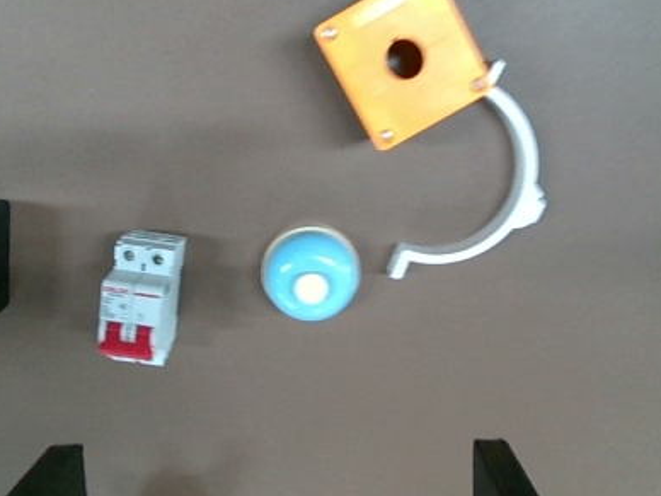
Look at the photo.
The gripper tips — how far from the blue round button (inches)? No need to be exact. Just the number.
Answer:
10
